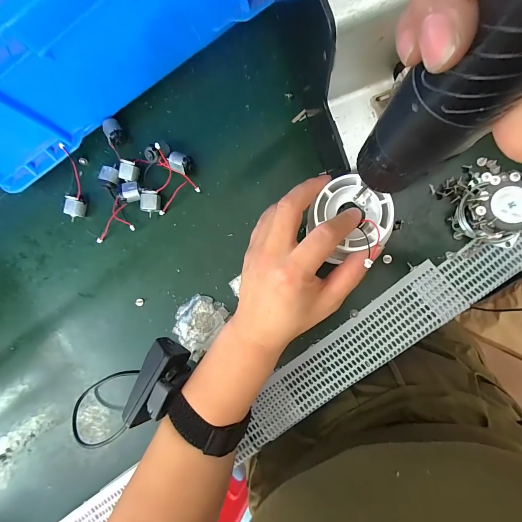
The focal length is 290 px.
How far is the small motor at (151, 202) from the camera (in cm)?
30.3
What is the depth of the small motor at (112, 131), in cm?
30.4
